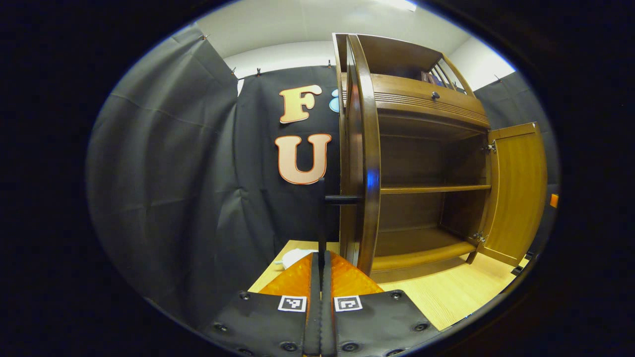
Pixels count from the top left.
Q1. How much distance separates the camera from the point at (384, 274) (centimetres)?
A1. approx. 43.9 cm

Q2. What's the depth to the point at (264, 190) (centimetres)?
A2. approx. 95.1 cm

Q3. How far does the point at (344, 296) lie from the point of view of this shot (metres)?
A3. approx. 0.065 m

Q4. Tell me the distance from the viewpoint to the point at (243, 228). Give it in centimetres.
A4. approx. 82.9 cm

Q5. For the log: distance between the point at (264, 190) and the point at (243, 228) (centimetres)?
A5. approx. 29.9 cm

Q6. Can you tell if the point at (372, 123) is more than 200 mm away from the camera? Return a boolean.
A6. false

